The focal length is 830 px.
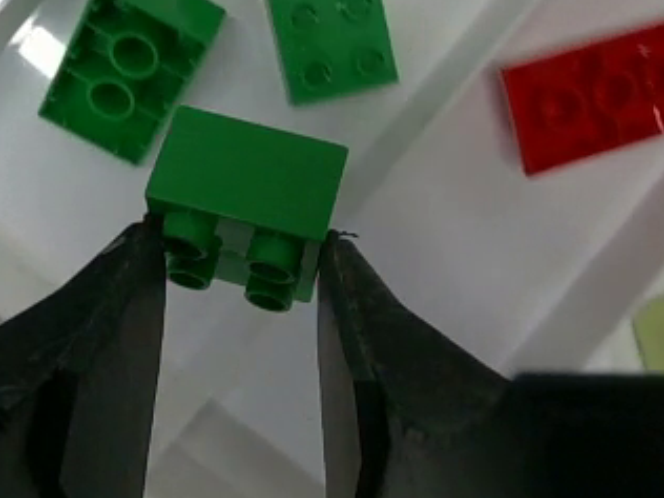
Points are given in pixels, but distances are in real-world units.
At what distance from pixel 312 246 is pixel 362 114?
0.102 metres

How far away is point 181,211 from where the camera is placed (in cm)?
14.5

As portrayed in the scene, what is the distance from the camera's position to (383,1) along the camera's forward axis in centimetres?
23.8

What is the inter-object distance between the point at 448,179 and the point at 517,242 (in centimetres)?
3.0

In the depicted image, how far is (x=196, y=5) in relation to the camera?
0.667 feet

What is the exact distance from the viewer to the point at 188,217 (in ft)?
0.475

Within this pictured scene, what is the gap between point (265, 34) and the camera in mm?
233

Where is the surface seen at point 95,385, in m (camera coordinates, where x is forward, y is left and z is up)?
(0.080, 0.023, -0.013)

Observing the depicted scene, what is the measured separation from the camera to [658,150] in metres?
0.265

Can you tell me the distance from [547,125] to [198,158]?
0.396 feet

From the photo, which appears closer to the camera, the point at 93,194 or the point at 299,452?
the point at 299,452

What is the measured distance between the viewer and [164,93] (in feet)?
0.710

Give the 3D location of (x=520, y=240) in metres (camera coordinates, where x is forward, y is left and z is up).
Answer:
(0.262, -0.058, 0.003)

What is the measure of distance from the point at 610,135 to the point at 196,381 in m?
0.180

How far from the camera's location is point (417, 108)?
9.70 inches

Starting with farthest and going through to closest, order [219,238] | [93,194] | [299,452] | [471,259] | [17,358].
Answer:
[471,259] > [93,194] > [219,238] > [17,358] > [299,452]

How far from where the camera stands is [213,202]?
143 mm

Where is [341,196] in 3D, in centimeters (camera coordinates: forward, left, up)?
(24.8, -0.3, 1.6)

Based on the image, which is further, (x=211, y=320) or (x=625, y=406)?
(x=211, y=320)

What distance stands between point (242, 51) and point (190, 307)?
0.470 feet

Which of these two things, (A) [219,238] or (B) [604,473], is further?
(A) [219,238]

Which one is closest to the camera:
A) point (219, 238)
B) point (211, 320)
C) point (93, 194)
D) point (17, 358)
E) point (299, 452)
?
point (299, 452)

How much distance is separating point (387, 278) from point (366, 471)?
0.224m
